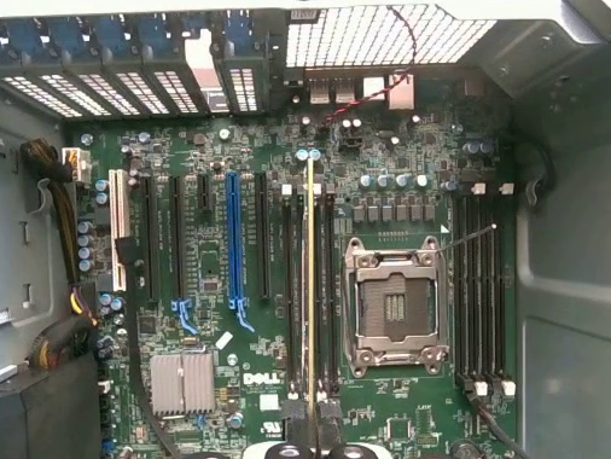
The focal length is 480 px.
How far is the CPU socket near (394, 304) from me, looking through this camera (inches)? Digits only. 13.8
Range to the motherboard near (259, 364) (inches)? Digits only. 13.7
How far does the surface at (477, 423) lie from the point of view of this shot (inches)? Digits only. 14.1
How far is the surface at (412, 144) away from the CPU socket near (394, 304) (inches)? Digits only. 4.7
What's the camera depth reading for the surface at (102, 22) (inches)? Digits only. 8.7
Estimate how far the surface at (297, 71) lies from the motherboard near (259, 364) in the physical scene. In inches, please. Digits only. 8.2
